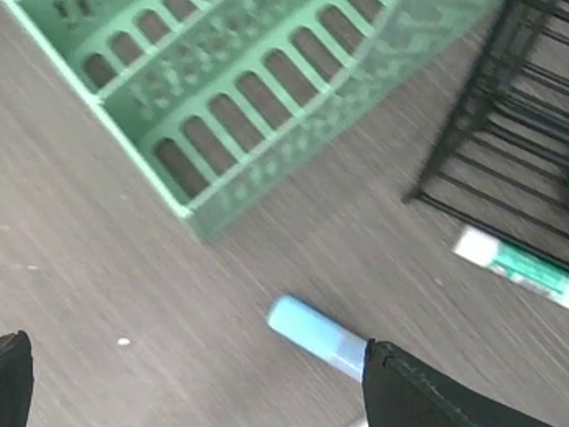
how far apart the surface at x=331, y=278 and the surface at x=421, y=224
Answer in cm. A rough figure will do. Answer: I get 7 centimeters.
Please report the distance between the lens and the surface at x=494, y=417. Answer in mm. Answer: It's roughly 97 millimeters from the lens.
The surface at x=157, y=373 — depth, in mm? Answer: Approximately 403 millimeters.
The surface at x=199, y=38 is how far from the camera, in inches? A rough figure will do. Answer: Its depth is about 15 inches.
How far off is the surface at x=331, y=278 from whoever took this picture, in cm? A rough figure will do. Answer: Maybe 42 centimeters.
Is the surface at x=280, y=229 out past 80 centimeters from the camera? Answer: no
